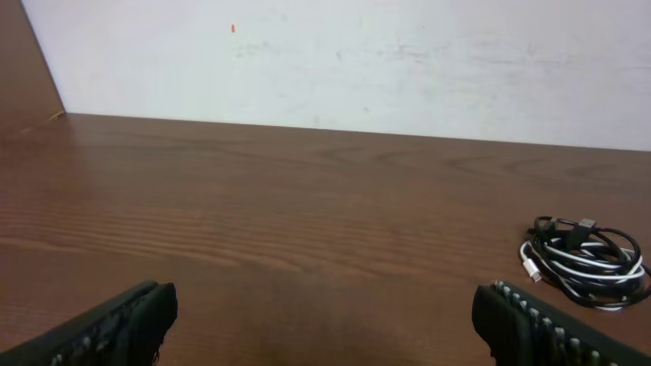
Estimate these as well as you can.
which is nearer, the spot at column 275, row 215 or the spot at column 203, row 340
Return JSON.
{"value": "spot at column 203, row 340"}

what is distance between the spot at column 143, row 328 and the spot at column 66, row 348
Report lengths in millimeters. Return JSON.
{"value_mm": 24}

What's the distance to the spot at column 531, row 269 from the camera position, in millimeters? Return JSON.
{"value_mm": 327}

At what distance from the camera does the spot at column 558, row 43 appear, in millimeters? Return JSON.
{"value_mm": 520}

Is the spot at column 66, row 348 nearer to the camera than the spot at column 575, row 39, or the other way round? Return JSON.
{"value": "spot at column 66, row 348"}

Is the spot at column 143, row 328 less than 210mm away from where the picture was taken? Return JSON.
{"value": true}

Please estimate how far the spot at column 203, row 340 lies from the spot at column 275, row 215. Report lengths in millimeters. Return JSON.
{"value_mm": 166}

